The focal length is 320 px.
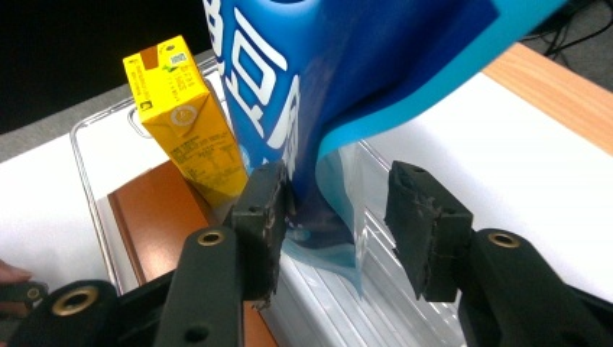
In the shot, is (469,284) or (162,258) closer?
(469,284)

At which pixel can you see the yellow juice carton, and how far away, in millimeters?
(182, 119), 175 millimeters

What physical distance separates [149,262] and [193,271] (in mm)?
139

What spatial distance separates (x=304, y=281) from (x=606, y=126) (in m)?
0.303

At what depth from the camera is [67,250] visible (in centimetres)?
25.7

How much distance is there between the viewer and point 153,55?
0.633 feet

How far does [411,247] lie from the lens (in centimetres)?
8.6

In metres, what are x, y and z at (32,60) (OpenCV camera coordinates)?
(-0.701, -0.290, 0.801)

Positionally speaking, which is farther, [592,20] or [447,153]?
[592,20]

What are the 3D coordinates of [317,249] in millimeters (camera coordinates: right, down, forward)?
(5, 34, 142)

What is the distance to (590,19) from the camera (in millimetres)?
1250

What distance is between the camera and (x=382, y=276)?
21.7cm

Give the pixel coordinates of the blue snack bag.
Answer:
(347, 80)

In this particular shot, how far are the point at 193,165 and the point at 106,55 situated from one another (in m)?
0.884

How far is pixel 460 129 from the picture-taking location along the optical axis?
27.6 centimetres

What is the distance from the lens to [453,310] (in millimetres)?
200

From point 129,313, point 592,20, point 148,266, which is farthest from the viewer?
point 592,20

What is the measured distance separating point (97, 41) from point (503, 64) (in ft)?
3.104

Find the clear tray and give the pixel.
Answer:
[93,145]

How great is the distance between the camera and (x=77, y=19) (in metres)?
0.778
